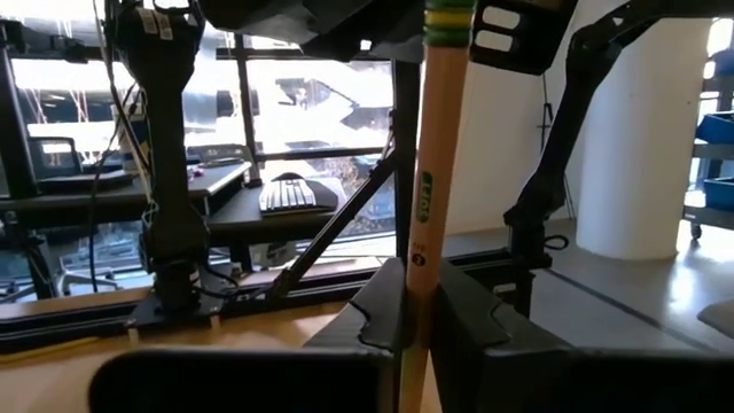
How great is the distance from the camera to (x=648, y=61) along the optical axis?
270.3 centimetres

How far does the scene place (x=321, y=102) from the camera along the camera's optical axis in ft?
9.84

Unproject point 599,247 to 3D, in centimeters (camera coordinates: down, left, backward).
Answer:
(31.7, -196.8, -316.8)

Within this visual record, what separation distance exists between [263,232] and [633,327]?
2.08 m

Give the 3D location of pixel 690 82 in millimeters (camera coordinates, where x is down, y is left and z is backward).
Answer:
(-940, -2351, -2693)

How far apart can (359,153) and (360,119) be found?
27.6cm

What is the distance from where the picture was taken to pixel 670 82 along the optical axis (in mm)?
2690

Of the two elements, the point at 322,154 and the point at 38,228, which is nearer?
the point at 38,228

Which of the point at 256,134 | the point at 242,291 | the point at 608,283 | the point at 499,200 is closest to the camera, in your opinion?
the point at 242,291

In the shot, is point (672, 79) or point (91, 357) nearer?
point (91, 357)

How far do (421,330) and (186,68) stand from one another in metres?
0.47

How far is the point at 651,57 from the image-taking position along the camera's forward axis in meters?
2.69

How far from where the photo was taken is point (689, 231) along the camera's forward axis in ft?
11.19

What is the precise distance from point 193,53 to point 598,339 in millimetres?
2161

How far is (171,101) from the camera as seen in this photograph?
1.471ft

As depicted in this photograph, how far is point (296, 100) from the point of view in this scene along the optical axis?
293.6 cm

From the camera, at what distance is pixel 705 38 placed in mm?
2635
